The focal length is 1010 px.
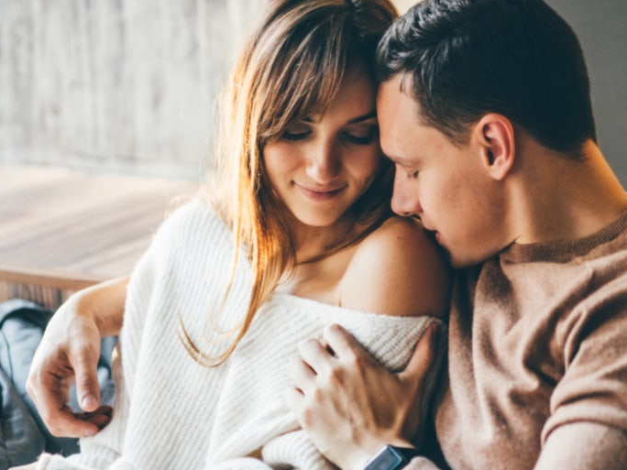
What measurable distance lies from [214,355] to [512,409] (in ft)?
1.45

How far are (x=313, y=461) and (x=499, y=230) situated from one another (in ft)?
1.07

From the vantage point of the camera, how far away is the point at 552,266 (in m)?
1.05

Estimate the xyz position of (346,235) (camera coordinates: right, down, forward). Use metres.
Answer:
(0.04, 0.00, 1.31)

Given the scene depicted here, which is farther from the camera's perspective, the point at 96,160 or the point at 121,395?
the point at 96,160

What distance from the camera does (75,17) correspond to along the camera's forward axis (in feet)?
9.96

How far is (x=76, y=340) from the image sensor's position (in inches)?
54.0

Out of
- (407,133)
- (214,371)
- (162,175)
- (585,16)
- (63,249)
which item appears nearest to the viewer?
(407,133)

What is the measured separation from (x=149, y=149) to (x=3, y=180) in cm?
44

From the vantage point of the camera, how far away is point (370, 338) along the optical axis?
117 cm

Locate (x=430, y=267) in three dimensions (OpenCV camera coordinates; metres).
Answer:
(0.14, 0.04, 1.20)

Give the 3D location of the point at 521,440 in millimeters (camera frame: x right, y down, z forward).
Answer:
(205, 203, 1018)

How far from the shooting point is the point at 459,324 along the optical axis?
1145 mm

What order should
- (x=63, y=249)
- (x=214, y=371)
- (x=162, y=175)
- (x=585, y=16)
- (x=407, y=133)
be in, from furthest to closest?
1. (x=162, y=175)
2. (x=63, y=249)
3. (x=585, y=16)
4. (x=214, y=371)
5. (x=407, y=133)

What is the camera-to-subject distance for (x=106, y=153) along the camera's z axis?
3.06m

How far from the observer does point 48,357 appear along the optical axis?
137cm

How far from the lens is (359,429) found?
1.11m

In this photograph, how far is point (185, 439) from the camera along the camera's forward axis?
133 centimetres

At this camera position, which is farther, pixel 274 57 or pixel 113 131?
pixel 113 131

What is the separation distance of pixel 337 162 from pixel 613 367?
425mm

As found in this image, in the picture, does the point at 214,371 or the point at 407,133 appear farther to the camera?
the point at 214,371

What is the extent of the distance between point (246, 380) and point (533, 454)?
0.39m

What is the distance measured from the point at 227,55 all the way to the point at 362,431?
1881 millimetres
